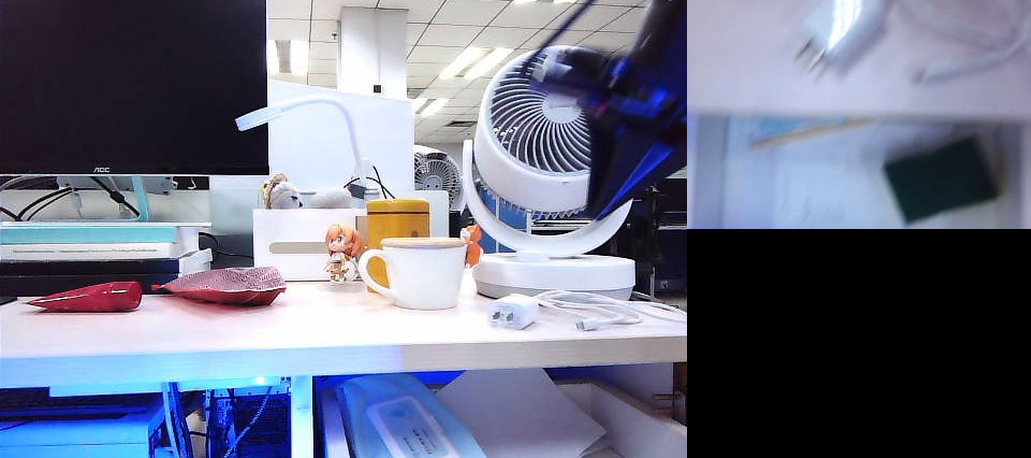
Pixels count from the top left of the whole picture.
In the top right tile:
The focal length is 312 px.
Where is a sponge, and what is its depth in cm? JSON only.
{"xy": [941, 178], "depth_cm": 33.9}
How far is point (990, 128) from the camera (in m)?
0.351
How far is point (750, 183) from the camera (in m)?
0.397
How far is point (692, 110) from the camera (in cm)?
23.3
